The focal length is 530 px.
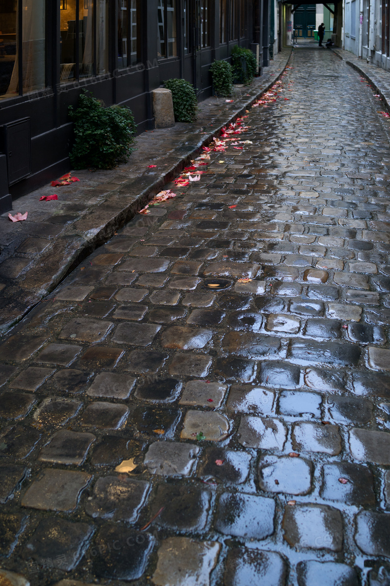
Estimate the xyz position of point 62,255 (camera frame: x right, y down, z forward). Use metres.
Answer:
(-1.12, -0.32, 4.45)

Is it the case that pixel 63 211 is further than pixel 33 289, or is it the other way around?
pixel 63 211

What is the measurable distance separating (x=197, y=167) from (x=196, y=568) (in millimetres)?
6449

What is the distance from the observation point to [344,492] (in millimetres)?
2217

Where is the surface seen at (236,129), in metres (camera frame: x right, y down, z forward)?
(0.83, -3.26, 10.52)

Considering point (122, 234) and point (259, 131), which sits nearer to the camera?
point (122, 234)

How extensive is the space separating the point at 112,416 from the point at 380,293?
2290mm

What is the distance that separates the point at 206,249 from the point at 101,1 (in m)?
4.88

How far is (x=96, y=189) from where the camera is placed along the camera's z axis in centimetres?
597

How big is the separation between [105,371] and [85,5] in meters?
5.93

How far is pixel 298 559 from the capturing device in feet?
6.36

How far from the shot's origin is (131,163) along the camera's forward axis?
7062 millimetres

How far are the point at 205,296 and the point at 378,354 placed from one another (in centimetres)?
133

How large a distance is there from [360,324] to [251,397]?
1111mm

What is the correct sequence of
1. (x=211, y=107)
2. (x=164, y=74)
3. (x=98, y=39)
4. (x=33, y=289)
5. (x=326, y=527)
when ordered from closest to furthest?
1. (x=326, y=527)
2. (x=33, y=289)
3. (x=98, y=39)
4. (x=164, y=74)
5. (x=211, y=107)

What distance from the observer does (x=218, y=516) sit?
2.12 metres

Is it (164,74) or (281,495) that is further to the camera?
(164,74)

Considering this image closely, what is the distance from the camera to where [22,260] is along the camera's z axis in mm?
4328

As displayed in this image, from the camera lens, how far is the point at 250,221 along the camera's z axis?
5.52m

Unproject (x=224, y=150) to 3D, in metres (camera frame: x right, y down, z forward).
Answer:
(0.49, -2.37, 8.80)

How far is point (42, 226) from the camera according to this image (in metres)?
4.82

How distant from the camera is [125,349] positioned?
3.30 meters

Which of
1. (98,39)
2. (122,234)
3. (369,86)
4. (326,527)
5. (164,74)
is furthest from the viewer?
(369,86)
